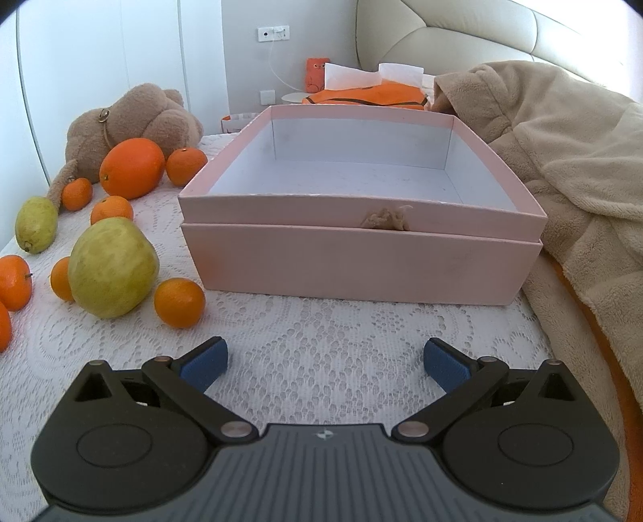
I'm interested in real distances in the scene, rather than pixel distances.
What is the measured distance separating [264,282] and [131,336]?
0.297 feet

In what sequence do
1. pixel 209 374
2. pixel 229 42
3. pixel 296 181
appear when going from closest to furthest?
pixel 209 374
pixel 296 181
pixel 229 42

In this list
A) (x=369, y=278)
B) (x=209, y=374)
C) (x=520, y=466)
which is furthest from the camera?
(x=369, y=278)

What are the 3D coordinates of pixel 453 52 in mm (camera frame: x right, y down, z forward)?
(603, -1013, 1032)

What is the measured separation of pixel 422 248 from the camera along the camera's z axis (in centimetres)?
14.2

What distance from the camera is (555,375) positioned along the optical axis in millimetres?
65

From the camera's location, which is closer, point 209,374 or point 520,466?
point 520,466

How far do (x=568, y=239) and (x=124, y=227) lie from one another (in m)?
0.279

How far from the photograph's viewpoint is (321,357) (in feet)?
0.482

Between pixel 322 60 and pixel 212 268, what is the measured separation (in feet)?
5.026

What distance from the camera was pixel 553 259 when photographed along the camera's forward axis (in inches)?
6.50

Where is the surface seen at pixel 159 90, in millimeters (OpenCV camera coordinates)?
(-202, -220, 280)

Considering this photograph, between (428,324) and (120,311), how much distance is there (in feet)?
0.599

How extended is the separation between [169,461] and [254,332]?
4.57 inches

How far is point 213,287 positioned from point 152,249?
0.156 feet

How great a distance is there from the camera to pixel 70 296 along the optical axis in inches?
6.35

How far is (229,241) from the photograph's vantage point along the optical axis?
0.150 m

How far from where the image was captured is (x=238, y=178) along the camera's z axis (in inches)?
8.51

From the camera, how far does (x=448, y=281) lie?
0.510 ft

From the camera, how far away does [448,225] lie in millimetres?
133

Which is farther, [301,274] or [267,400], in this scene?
[301,274]

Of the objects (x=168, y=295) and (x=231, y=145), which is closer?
(x=168, y=295)

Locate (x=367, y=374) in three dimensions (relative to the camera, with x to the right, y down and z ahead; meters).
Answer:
(0.022, 0.051, 0.140)
